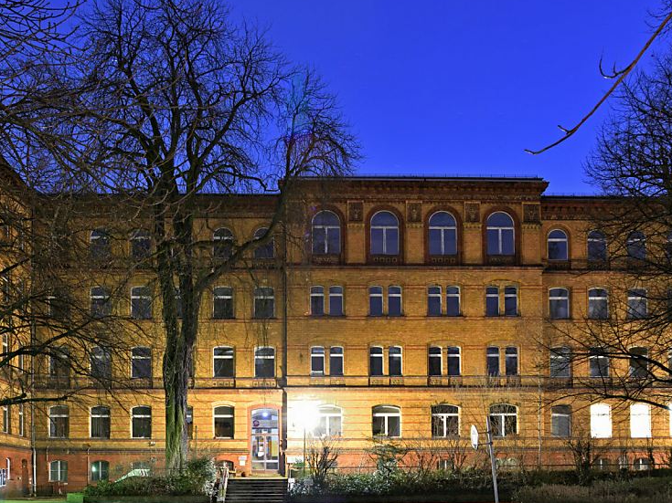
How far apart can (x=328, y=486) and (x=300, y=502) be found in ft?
4.05

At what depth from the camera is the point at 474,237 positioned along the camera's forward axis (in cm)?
5114

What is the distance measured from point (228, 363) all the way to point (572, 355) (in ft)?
101

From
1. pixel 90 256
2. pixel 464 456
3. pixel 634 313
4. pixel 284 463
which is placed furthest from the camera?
pixel 284 463

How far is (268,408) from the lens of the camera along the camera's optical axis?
49.9 metres

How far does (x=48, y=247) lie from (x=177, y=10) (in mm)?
2975

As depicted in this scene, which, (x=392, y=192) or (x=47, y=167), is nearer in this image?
(x=47, y=167)

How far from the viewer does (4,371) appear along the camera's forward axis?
994 inches

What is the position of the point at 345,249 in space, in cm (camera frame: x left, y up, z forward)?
(-51, 10, 5110)

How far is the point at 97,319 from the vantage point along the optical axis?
2015 cm

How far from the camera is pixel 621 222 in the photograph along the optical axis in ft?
75.0

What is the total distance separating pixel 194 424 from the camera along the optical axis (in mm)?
49435

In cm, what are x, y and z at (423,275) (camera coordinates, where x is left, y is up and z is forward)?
(-484, -132, 5079)

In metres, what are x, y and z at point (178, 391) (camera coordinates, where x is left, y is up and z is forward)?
(5.47, -4.87, 31.76)

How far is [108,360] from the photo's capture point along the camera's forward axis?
899 inches

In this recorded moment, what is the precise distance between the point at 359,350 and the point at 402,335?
2.51 meters

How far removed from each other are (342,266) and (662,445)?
20137mm

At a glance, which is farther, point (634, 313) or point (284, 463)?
point (284, 463)

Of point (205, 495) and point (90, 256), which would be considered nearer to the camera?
point (90, 256)

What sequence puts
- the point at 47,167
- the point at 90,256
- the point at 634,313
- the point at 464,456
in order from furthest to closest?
the point at 464,456, the point at 634,313, the point at 90,256, the point at 47,167

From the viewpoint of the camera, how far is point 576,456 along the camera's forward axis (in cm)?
3573

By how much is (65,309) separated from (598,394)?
1301cm

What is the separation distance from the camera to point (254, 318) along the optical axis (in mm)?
49111
